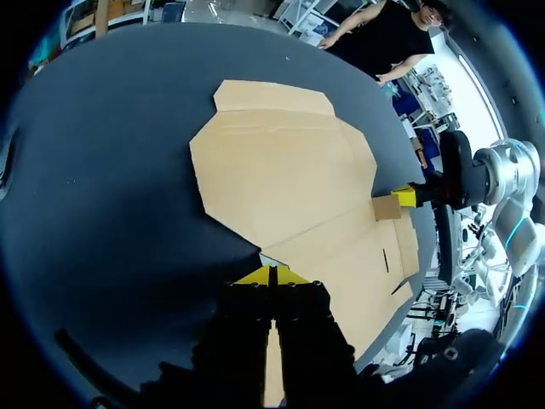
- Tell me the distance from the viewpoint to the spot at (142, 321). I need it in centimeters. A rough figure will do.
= 9
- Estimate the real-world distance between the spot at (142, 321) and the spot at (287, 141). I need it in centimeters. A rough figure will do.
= 22
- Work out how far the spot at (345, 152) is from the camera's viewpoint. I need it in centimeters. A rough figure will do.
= 24
